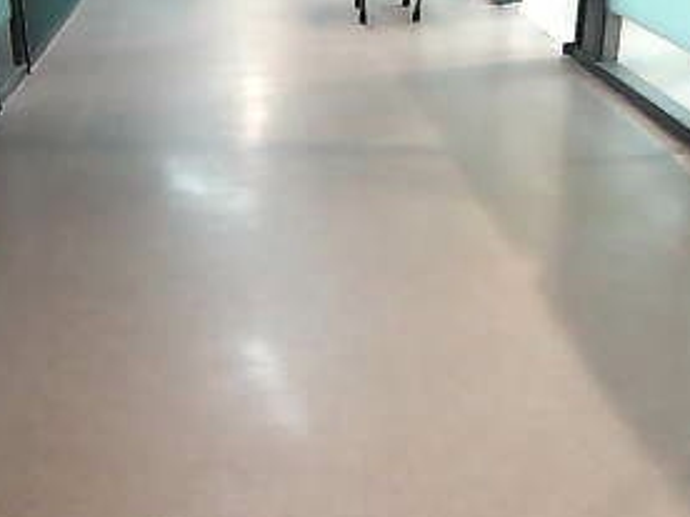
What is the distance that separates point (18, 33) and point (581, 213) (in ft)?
7.84

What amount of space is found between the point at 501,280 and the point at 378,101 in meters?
1.58

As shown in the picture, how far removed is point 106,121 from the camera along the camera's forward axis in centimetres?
387.7

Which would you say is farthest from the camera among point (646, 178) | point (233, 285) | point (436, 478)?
point (646, 178)

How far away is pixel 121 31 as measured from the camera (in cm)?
494.3

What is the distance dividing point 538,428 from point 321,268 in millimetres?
833

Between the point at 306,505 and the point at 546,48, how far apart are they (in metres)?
3.25

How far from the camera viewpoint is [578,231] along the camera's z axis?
9.663 ft

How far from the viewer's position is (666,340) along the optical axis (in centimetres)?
237.6

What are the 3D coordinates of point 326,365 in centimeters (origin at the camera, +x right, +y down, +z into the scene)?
(-3.7, 21.4, 225.3)

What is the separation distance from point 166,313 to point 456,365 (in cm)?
65.9

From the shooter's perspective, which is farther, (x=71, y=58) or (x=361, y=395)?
(x=71, y=58)

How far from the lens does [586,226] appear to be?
298.4cm

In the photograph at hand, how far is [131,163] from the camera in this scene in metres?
3.47

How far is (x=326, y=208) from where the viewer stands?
3088 mm

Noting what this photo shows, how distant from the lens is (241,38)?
481.7 centimetres

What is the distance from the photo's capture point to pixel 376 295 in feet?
8.42

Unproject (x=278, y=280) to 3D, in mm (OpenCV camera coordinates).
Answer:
(-154, 52, 2639)

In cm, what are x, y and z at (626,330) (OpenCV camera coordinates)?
(57.6, 15.2, 241.2)

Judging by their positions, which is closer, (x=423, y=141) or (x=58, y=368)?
(x=58, y=368)

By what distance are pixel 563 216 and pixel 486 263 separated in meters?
0.40

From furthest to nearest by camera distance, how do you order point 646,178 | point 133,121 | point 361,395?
point 133,121 > point 646,178 > point 361,395
